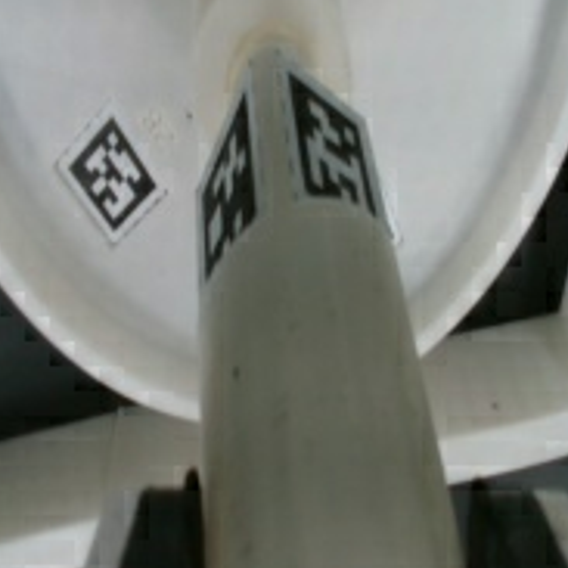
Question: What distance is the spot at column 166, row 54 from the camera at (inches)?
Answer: 5.9 inches

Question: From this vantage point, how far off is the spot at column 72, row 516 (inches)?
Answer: 8.0 inches

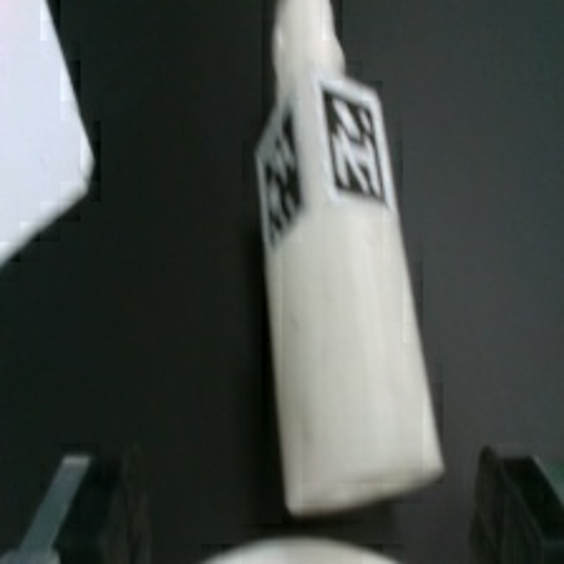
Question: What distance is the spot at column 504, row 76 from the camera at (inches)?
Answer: 6.5 inches

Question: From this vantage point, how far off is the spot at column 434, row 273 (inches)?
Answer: 5.8 inches

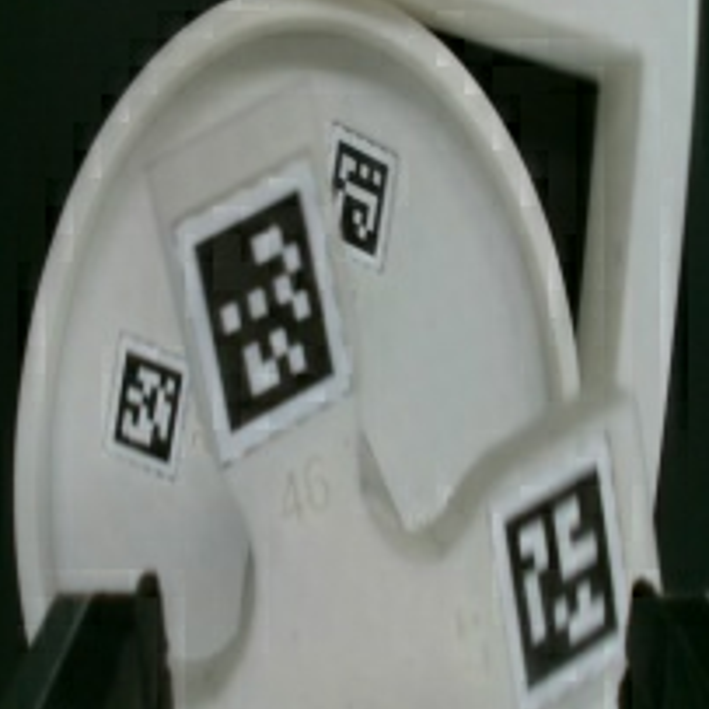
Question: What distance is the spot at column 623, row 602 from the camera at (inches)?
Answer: 4.4 inches

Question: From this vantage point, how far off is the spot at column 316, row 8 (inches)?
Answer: 7.5 inches

